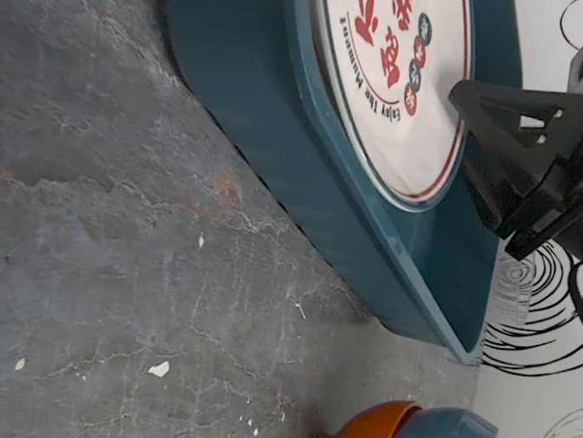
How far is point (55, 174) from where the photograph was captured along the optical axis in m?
0.191

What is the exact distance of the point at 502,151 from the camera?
344mm

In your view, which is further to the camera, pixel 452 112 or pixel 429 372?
pixel 429 372

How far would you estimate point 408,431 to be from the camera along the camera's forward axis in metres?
0.324

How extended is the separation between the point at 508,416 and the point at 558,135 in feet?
1.890

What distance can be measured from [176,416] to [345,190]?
0.116m

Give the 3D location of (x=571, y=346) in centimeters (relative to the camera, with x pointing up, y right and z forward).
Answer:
(-17.3, 40.4, 80.8)

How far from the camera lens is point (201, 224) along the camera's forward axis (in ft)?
0.837

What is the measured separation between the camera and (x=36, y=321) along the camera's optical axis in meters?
0.186

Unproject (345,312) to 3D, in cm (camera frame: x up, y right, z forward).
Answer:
(-6.1, 3.8, 39.0)

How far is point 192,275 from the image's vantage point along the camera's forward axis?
0.824 ft

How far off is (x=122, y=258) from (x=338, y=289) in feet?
0.628

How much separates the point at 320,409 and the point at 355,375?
5.3 cm

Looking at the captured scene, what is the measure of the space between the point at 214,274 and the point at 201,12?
110mm

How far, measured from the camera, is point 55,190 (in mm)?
191

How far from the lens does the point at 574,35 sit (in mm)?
772

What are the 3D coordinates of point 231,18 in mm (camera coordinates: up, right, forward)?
(58, -19, 189)

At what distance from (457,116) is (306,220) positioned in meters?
0.159

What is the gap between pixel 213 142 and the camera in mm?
258
